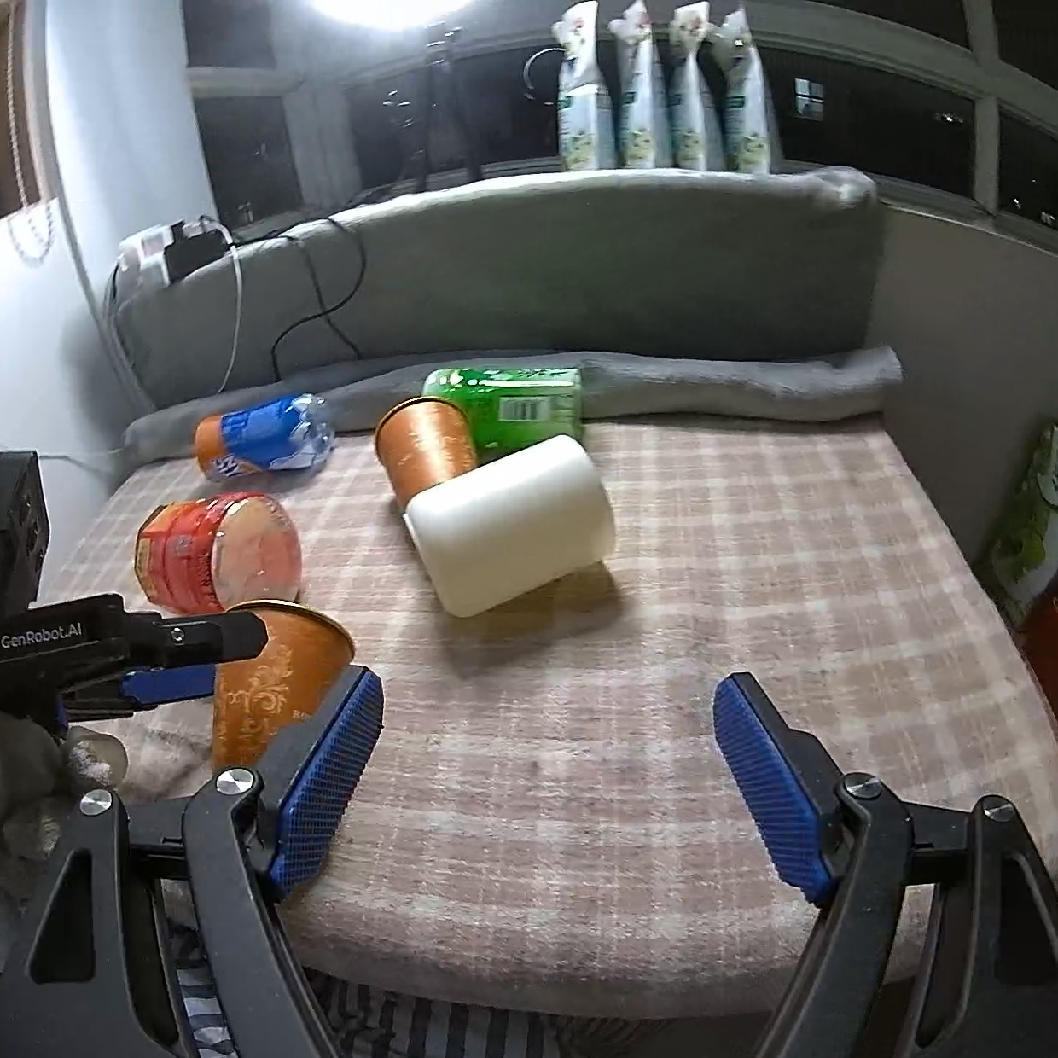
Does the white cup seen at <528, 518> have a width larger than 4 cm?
Yes
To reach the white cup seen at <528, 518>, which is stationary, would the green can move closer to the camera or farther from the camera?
Closer
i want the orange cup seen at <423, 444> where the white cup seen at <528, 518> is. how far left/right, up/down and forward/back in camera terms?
Right by 6.8 cm, then down by 4.9 cm, then back by 6.7 cm
